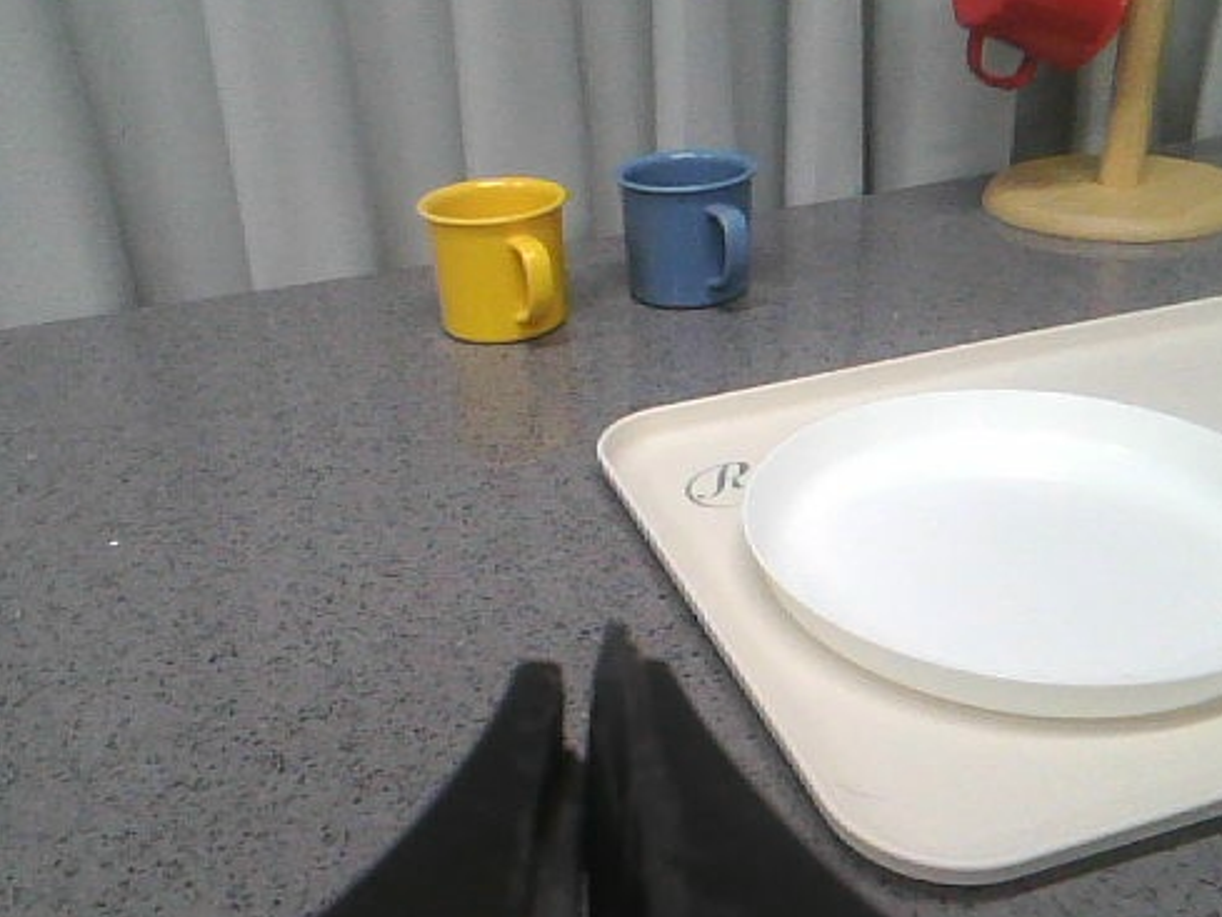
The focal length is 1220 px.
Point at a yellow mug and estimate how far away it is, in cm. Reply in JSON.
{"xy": [493, 226], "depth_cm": 59.9}
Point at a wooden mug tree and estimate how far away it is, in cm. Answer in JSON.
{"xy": [1133, 193], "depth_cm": 73.7}
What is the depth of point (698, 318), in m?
0.649
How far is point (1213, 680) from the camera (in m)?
0.336
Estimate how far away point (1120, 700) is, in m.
0.336
